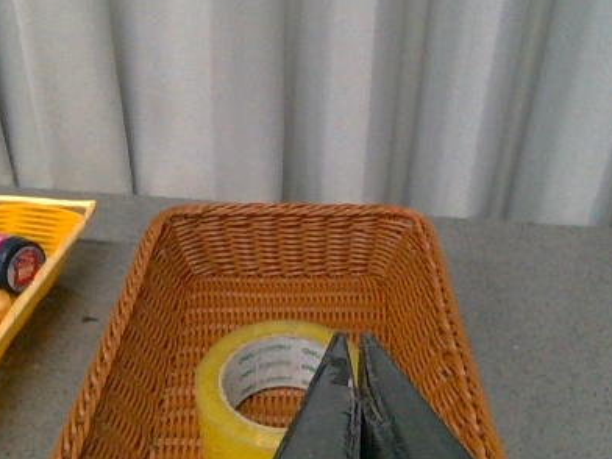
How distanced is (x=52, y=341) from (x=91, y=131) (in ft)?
0.84

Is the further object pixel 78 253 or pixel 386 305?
pixel 78 253

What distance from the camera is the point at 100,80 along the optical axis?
24.73 inches

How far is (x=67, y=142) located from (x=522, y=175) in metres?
0.51

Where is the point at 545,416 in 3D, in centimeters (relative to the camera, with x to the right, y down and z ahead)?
(17.1, 13.3, 45.3)

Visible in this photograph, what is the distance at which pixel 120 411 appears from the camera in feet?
1.27

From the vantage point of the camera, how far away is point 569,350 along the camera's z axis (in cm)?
51.3

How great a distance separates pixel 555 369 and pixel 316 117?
337 millimetres

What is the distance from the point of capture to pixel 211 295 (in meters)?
0.54

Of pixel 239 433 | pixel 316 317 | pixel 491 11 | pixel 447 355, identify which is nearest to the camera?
pixel 239 433

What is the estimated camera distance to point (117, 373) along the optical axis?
0.40 m

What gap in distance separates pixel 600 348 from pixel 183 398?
335mm

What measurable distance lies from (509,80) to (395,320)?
0.28 metres

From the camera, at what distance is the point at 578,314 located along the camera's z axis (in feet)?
1.82

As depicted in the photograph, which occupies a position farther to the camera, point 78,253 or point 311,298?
point 78,253

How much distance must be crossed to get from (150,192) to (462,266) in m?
0.36

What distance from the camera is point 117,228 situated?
652 millimetres

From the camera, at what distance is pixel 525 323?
1.772 ft

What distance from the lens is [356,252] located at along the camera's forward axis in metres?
0.57

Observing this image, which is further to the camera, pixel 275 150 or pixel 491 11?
pixel 275 150

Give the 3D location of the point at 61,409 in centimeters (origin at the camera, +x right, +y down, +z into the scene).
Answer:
(-17.4, 12.9, 44.1)

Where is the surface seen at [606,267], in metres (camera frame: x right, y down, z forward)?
(0.296, 0.037, 0.621)

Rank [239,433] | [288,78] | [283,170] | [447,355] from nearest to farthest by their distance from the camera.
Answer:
[239,433] → [447,355] → [288,78] → [283,170]
